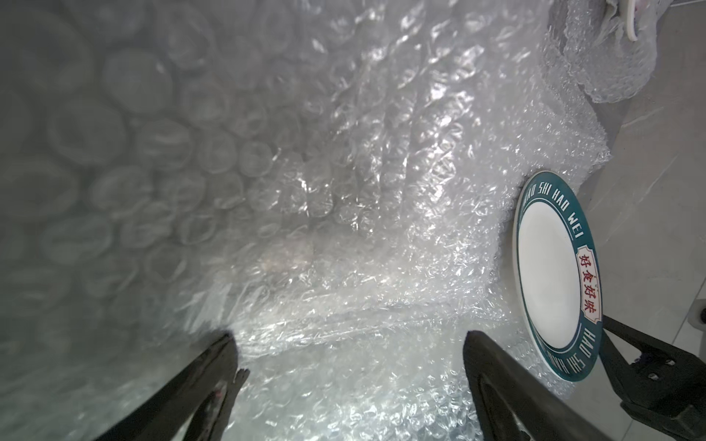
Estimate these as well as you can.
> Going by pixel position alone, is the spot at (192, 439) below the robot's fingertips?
yes
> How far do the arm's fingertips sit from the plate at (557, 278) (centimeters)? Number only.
27.4
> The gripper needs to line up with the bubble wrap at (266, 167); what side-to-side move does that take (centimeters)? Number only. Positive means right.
-2.8
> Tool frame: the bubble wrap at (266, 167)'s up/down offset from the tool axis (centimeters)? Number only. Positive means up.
6.5
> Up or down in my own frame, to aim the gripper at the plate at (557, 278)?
down
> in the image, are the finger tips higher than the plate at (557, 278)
no
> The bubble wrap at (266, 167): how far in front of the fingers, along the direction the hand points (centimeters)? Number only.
1.5
